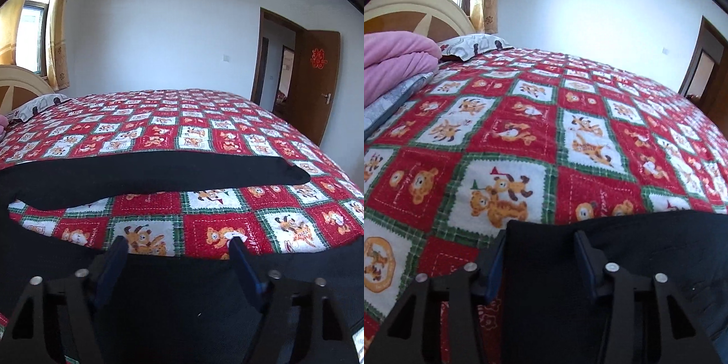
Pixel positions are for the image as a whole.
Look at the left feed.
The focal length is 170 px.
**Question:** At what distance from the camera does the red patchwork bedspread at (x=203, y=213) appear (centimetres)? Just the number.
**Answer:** 20.3

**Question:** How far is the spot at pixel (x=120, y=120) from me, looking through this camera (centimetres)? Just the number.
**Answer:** 53.5

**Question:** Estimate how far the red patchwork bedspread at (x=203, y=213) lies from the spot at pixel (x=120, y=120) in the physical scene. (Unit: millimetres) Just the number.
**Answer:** 475

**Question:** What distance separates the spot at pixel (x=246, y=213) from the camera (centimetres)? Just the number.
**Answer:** 20.1

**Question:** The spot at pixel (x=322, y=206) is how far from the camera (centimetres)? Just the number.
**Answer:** 20.4

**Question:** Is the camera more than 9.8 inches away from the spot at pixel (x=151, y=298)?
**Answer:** No

